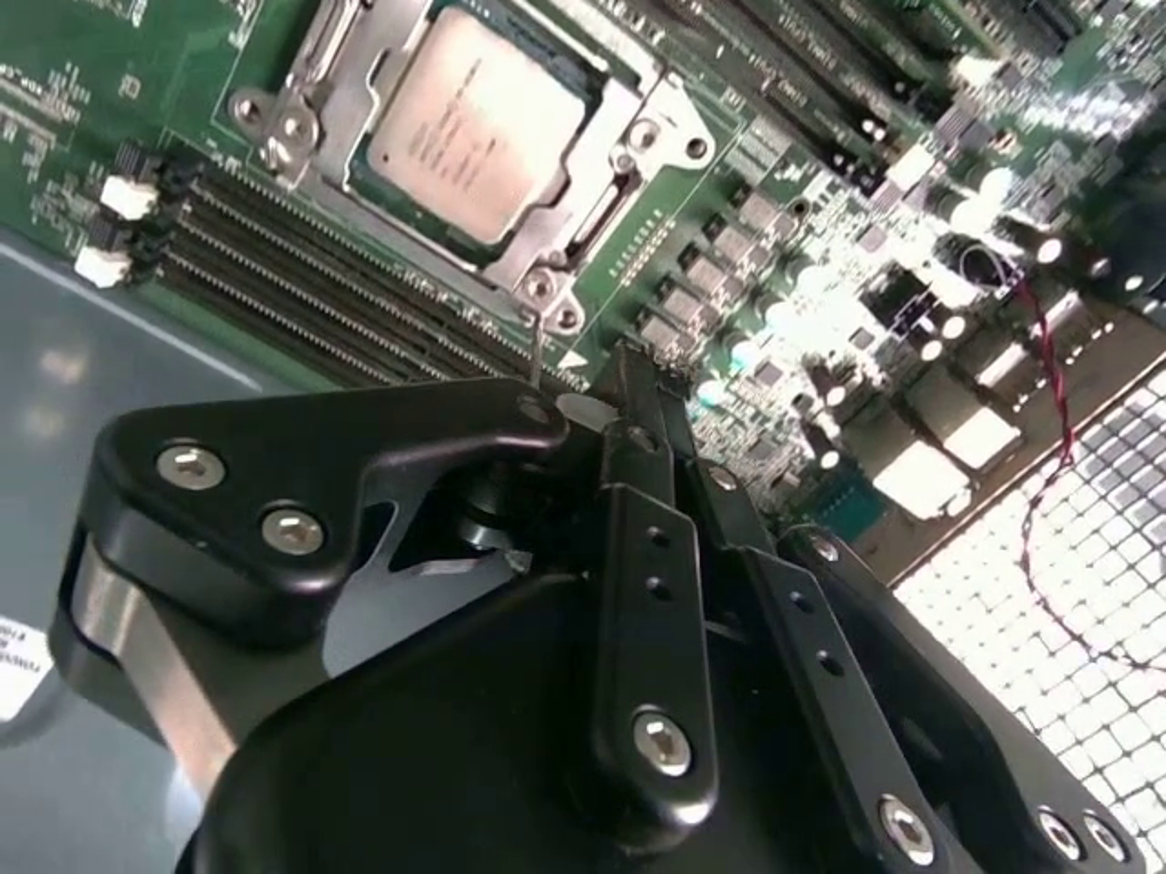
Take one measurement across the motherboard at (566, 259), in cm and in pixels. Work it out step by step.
True span ~ 27.6 cm
Endpoints: (62, 259), (1106, 259)
Span in the image = 1106 - 62 = 1044 px
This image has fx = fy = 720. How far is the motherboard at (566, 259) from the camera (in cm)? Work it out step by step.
Depth = focal length * true span / span in the image = 720 * 27.6 / 1044 = 19.0 cm
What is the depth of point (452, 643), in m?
0.073
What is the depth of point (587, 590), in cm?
8.5
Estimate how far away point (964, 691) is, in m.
0.094
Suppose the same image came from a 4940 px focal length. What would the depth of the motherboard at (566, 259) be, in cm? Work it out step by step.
Depth = focal length * true span / span in the image = 4940 * 27.6 / 1044 = 130.6 cm
